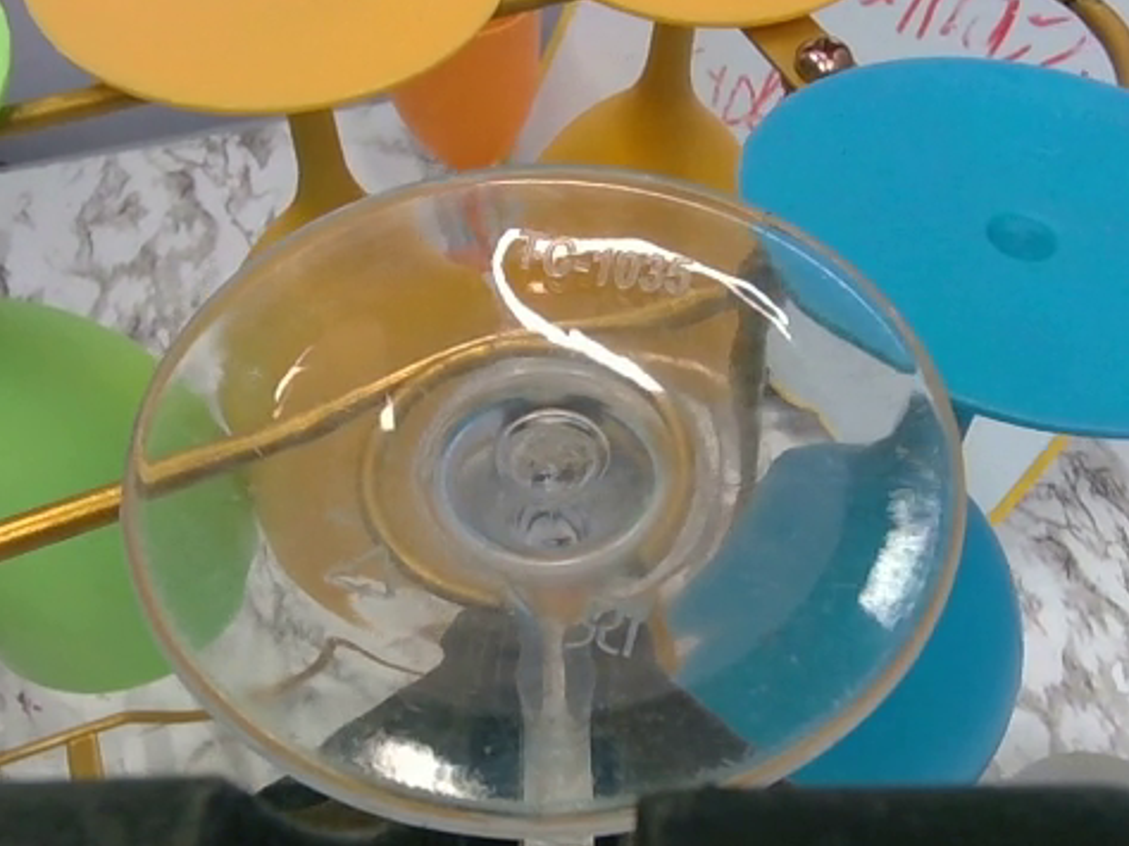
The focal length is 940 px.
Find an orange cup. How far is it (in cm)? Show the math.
Pixel: (465, 108)
Opposite edges: (422, 143), (540, 62)
Span in the image = √((540 - 422)² + (143 - 62)²) = 143 px
Actual span ≈ 8.0 cm
Distance = focal length · actual span / span in the image = 940 · 8.0 / 143 = 52.6 cm
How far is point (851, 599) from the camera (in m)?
0.079
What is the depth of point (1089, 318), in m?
0.107
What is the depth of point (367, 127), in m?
0.622
